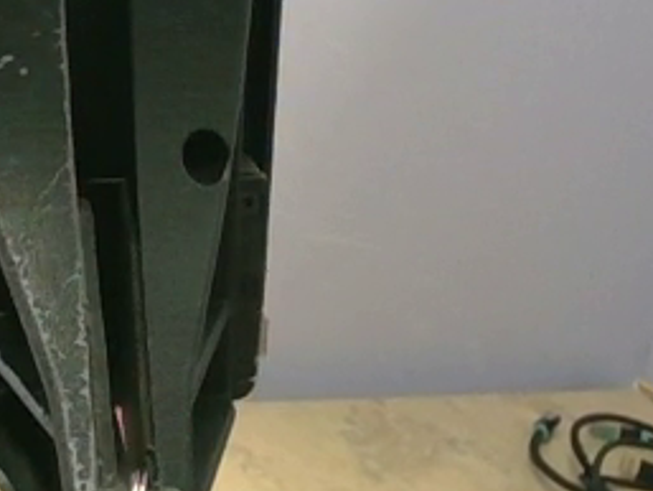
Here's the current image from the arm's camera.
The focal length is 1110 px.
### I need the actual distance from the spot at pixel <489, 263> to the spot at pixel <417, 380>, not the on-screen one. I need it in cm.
About 11.2 cm.

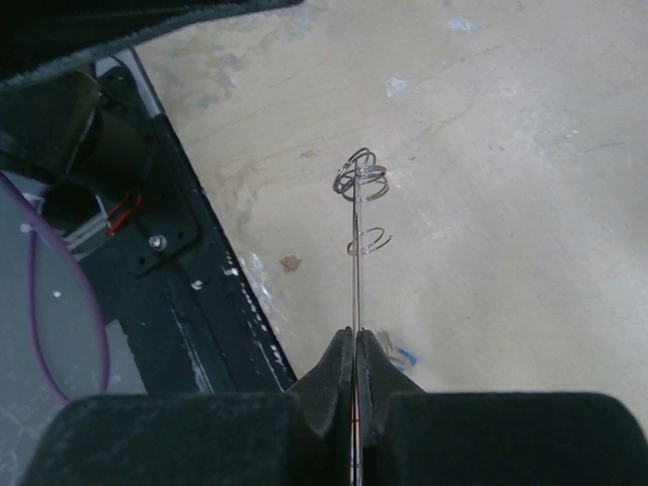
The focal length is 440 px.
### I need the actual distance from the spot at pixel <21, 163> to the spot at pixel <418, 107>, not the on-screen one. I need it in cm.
About 26.9 cm.

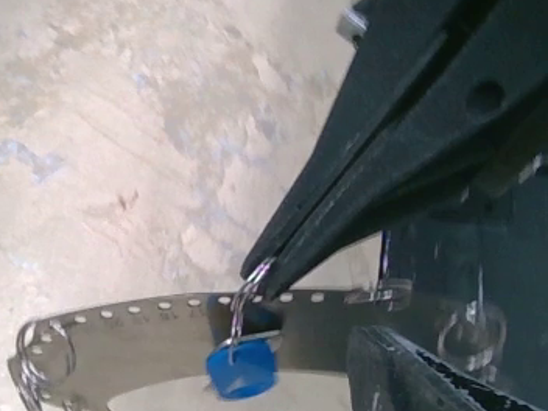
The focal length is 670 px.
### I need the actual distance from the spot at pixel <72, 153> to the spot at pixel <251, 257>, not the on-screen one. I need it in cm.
About 33.3 cm.

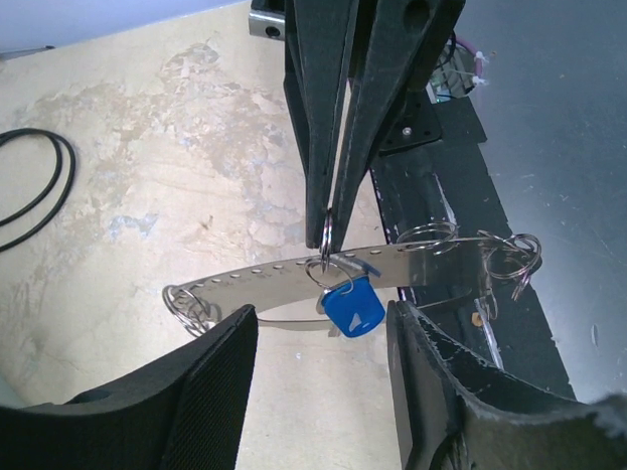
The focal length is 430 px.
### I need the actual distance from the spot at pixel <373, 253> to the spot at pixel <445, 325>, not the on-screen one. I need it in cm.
About 23.1 cm.

